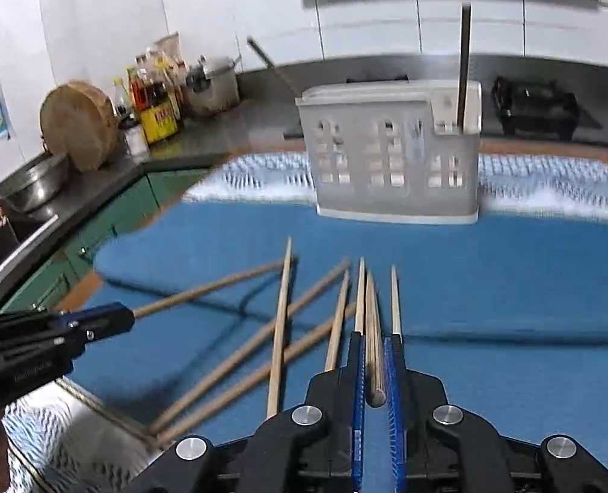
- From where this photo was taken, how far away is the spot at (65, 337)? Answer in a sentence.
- Measured from the camera, the spot at (65, 337) is 179 mm away.
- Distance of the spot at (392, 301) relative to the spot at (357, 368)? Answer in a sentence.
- The Euclidean distance from the spot at (357, 368) to the spot at (392, 301) measures 203 mm.
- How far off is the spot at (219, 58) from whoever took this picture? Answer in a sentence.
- The distance from the camera to the spot at (219, 58) is 1151 mm.
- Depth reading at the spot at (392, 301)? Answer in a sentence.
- The camera's distance to the spot at (392, 301) comes out to 298 mm.
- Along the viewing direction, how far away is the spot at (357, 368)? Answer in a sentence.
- Seen from the camera, the spot at (357, 368) lies at a depth of 103 mm.
